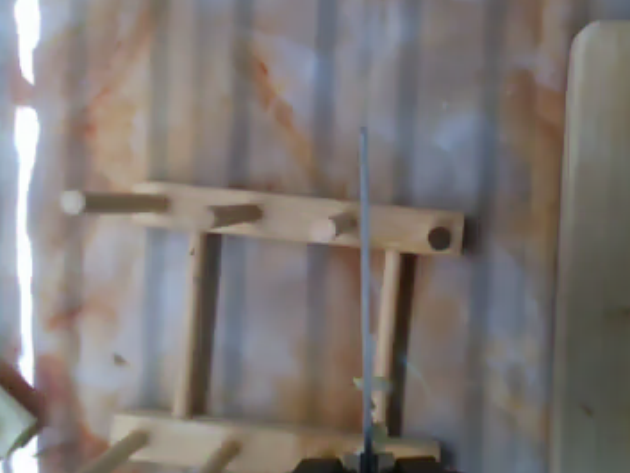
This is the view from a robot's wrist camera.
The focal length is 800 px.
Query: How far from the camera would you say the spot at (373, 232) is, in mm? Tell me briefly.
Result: The estimated depth of the spot at (373, 232) from the camera is 385mm.
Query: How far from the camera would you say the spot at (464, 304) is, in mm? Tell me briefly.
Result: The estimated depth of the spot at (464, 304) from the camera is 384mm.
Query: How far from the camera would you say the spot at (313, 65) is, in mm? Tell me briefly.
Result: The estimated depth of the spot at (313, 65) from the camera is 389mm.
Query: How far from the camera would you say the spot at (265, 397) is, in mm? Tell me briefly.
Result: The estimated depth of the spot at (265, 397) from the camera is 398mm.
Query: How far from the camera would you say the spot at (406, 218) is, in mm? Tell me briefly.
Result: The estimated depth of the spot at (406, 218) from the camera is 380mm.
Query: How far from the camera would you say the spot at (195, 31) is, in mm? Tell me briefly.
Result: The estimated depth of the spot at (195, 31) from the camera is 396mm.
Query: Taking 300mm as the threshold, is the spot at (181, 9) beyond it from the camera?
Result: Yes
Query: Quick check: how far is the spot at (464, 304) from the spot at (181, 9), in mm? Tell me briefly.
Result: Between the spot at (464, 304) and the spot at (181, 9), the distance is 196mm.
